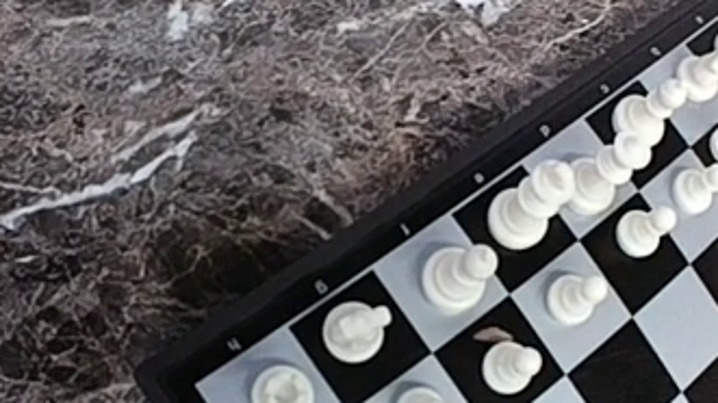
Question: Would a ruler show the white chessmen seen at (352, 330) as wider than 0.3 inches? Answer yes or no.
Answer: yes

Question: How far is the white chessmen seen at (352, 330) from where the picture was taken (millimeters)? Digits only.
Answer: 217

